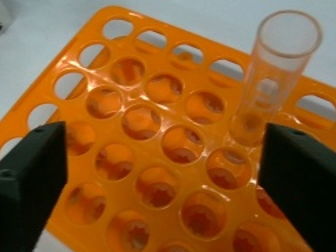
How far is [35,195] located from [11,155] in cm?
1.2

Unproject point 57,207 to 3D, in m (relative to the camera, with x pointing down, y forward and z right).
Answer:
(0.035, 0.121, -0.047)

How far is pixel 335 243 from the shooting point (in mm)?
68

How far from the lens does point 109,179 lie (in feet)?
0.421

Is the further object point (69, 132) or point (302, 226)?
point (69, 132)

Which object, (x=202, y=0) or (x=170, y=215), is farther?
(x=202, y=0)

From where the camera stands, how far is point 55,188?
0.271ft

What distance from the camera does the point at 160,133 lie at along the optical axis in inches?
5.34

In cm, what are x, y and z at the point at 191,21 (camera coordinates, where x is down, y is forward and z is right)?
(-8.2, 22.9, 1.8)

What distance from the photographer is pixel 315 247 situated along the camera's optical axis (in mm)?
75

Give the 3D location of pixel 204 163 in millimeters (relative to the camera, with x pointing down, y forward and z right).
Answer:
(16, 130, 16)

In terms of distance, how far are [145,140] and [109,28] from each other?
9.4cm

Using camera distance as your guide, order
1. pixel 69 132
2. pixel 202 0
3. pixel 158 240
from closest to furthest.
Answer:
1. pixel 158 240
2. pixel 69 132
3. pixel 202 0

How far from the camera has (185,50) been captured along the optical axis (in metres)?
0.163

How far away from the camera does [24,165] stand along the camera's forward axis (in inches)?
2.52

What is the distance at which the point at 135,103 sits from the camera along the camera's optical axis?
0.143m

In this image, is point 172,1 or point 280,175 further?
point 172,1

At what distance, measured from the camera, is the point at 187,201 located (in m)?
0.123

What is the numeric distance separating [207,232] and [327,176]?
0.206 feet

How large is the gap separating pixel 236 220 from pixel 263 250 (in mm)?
14

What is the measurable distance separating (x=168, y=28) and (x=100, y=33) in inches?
1.54

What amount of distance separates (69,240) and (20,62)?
0.159m

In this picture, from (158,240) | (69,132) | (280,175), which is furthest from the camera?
(69,132)
